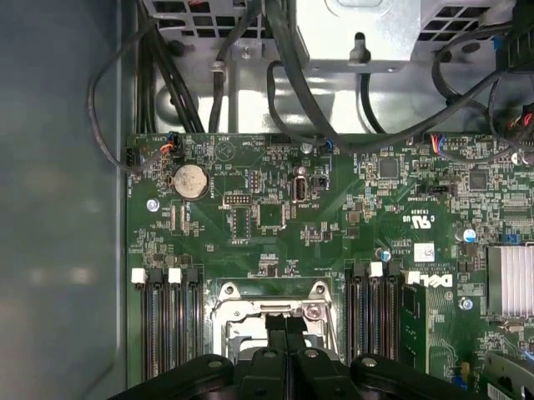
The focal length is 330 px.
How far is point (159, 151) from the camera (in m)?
0.186
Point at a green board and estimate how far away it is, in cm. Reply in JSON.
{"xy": [284, 218], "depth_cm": 20.8}
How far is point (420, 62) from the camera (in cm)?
22.7
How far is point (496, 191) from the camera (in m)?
0.212
